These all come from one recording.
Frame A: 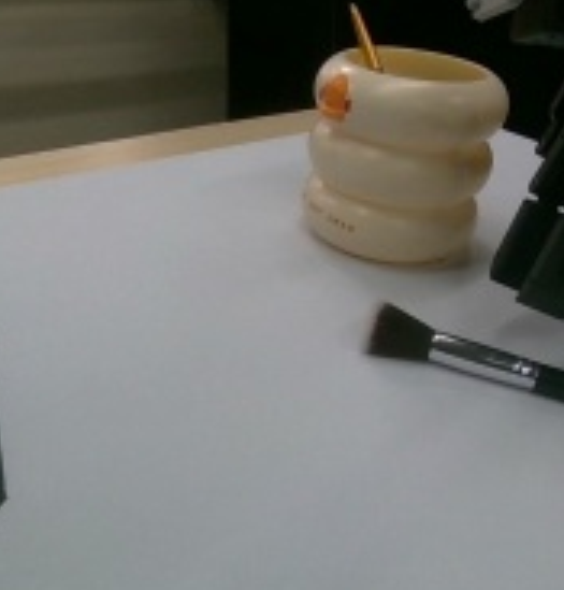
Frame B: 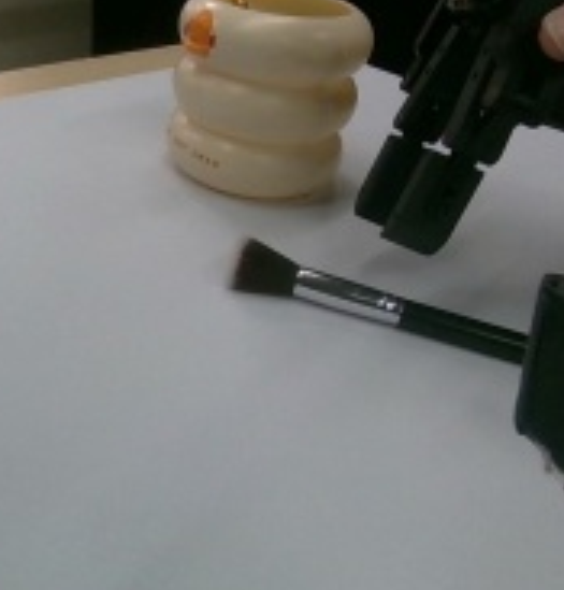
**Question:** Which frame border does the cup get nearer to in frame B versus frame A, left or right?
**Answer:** Left.

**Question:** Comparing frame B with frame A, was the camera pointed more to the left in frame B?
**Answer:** No.

